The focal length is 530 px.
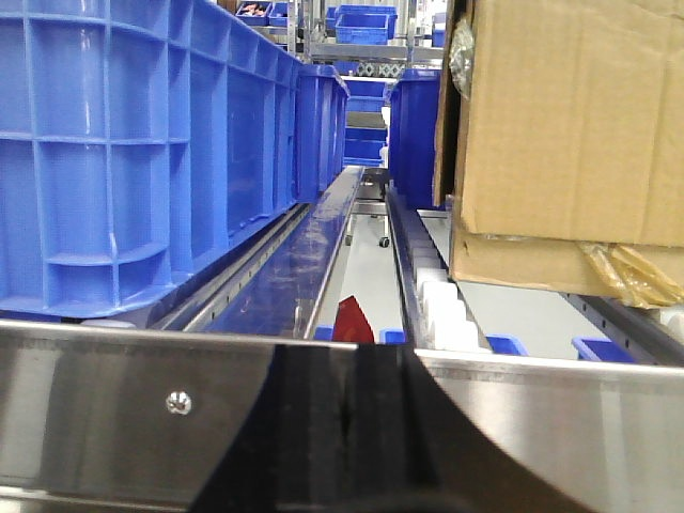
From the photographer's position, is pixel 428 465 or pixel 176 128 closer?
pixel 428 465

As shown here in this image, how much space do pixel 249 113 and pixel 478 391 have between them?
29.2cm

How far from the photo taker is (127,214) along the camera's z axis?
0.250 metres

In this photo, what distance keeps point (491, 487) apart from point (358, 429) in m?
0.023

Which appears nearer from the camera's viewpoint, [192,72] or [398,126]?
[192,72]

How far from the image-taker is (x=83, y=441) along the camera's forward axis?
194 millimetres

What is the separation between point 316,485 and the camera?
6.9 centimetres

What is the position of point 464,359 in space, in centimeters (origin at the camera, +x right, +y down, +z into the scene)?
(4.4, 4.4, 19.7)

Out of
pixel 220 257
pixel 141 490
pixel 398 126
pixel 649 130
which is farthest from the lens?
pixel 398 126

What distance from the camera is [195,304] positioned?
0.306 meters

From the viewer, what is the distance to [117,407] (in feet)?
0.604

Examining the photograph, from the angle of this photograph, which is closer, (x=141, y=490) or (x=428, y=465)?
(x=428, y=465)

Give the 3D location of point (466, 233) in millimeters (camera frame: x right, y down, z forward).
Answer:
(78, -5, 340)

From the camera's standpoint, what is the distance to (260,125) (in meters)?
0.451

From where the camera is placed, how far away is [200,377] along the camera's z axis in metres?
0.188

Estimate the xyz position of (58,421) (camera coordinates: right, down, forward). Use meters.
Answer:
(-0.101, 0.063, 0.188)

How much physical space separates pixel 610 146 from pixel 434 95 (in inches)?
13.03

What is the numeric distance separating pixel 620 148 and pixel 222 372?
0.823ft

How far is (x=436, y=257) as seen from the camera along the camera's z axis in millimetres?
422

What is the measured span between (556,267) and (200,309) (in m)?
0.217

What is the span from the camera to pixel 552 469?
0.687 ft

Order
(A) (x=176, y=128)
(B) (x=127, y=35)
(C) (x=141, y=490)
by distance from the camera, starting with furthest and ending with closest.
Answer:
(A) (x=176, y=128) > (B) (x=127, y=35) > (C) (x=141, y=490)

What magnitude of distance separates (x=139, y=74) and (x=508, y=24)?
0.203 m
